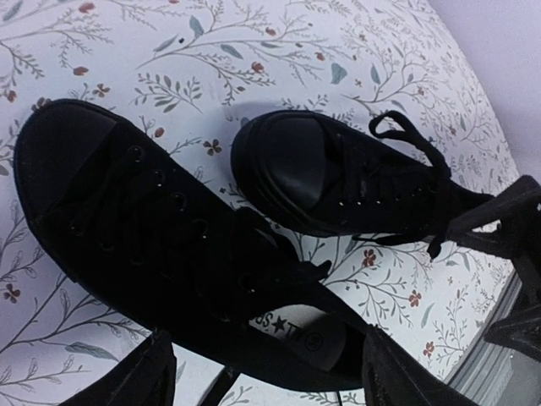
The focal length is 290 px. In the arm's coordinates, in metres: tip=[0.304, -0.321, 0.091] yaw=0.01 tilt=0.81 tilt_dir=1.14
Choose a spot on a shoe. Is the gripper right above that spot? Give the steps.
Shoe: pixel (192, 266)
Where the gripper would land: (236, 328)
Gap right in the picture ≈ -0.022 m
Gap up in the picture ≈ 0.029 m
Picture right, in the arm's axes = (cos(yaw), sin(yaw)) = (cos(0.01), sin(0.01)) = (1.000, 0.010)
Picture up, in the arm's axes = (-sin(yaw), cos(yaw)) = (-0.010, 1.000)
Move = gap right * picture right + gap up * picture up = -0.022 * (1.000, 0.010) + 0.029 * (-0.010, 1.000) = (-0.022, 0.029) m
Goal = tip + move = (0.304, -0.321) + (-0.022, 0.029) = (0.282, -0.292) m
Length of the move = sqrt((-0.022)^2 + 0.029^2) = 0.036 m
Lined up (within 0.02 m)? 0.036 >= 0.02, so no
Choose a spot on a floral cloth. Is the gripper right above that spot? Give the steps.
Floral cloth: pixel (190, 68)
Where the gripper would land: (236, 328)
Gap right in the picture ≈ -0.029 m
Gap up in the picture ≈ 0.177 m
Picture right, in the arm's axes = (cos(yaw), sin(yaw)) = (cos(0.01), sin(0.01)) = (1.000, 0.010)
Picture up, in the arm's axes = (-sin(yaw), cos(yaw)) = (-0.010, 1.000)
Move = gap right * picture right + gap up * picture up = -0.029 * (1.000, 0.010) + 0.177 * (-0.010, 1.000) = (-0.031, 0.177) m
Goal = tip + move = (0.304, -0.321) + (-0.031, 0.177) = (0.273, -0.144) m
Length of the move = sqrt((-0.031)^2 + 0.177^2) = 0.180 m
Lined up (within 0.02 m)? 0.180 >= 0.02, so no
